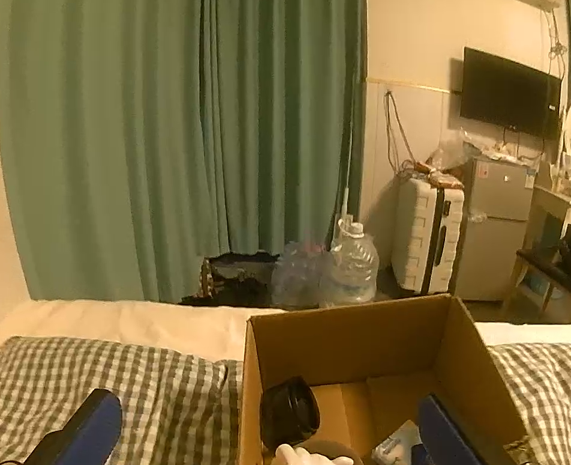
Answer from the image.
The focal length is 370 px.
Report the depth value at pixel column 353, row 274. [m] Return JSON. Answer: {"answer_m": 1.623}
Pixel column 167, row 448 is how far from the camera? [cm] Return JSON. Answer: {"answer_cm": 31.3}
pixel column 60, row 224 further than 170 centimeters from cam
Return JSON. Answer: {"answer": false}
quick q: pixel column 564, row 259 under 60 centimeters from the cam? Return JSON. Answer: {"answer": false}
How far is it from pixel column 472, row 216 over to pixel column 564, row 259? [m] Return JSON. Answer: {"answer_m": 0.536}
